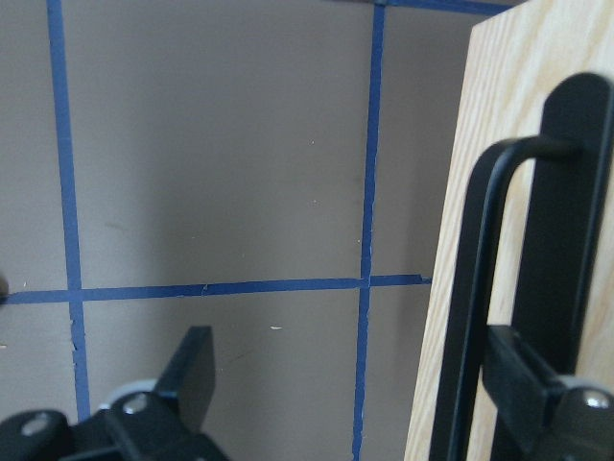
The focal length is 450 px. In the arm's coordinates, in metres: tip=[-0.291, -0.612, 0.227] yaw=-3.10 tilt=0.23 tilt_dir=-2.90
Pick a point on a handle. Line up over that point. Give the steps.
Handle: at (470, 289)
Going straight down, the gripper lands at: (273, 234)
Offset right in the picture ≈ 0.031 m
Offset up in the picture ≈ 0.023 m (measured parallel to the ground, though from here the point appears below the landing spot)
Picture right, in the arm's axes = (cos(yaw), sin(yaw)) = (cos(-3.10), sin(-3.10)) = (-0.999, -0.042)
Picture up, in the arm's axes = (-sin(yaw), cos(yaw)) = (0.042, -0.999)
Move = offset right × picture right + offset up × picture up = 0.031 × (-0.999, -0.042) + 0.023 × (0.042, -0.999) = (-0.030, -0.024) m
Goal = tip + move = (-0.291, -0.612) + (-0.030, -0.024) = (-0.321, -0.636) m
Distance to move = √((-0.030)² + (-0.024)²) = 0.038 m
Lined up already (within 0.02 m)? 0.038 ≥ 0.02, so no
